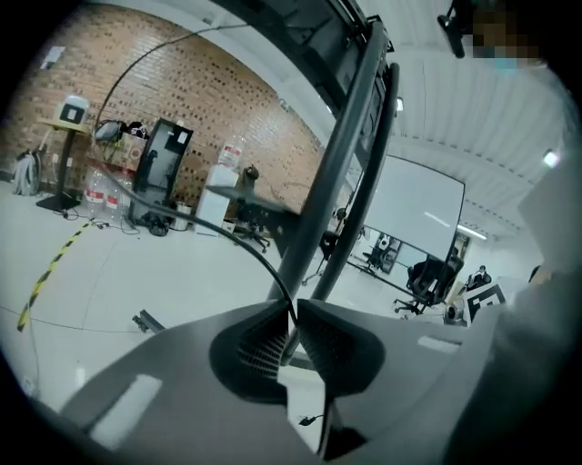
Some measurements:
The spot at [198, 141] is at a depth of 4.4 ft.
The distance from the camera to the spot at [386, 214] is 4.1 ft.
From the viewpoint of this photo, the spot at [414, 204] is 3.6 ft away.
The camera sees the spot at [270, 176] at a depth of 7.4 ft.
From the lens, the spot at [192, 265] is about 3.0 ft away.
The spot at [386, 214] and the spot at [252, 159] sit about 6.4 ft from each other.
